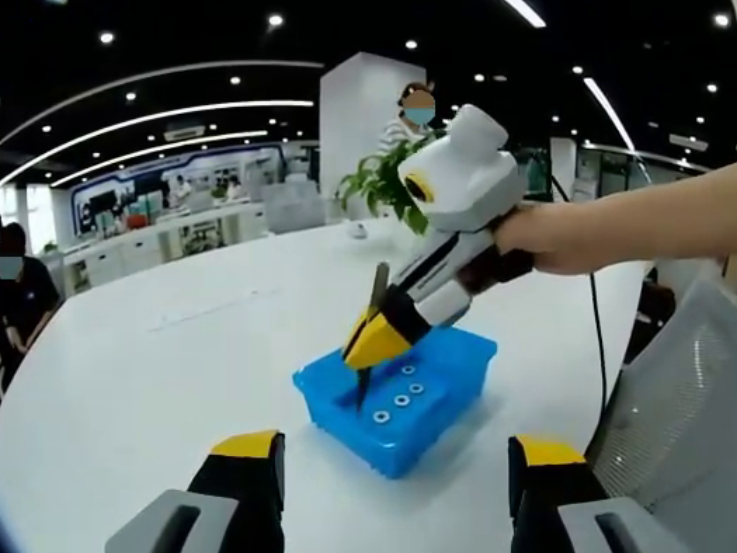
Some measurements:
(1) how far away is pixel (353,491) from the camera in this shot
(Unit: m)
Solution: Around 0.185m.
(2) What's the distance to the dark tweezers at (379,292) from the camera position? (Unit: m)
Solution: Roughly 0.213m.
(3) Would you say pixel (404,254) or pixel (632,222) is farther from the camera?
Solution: It's pixel (404,254).
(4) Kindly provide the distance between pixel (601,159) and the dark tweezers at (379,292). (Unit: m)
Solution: Just about 5.769m.
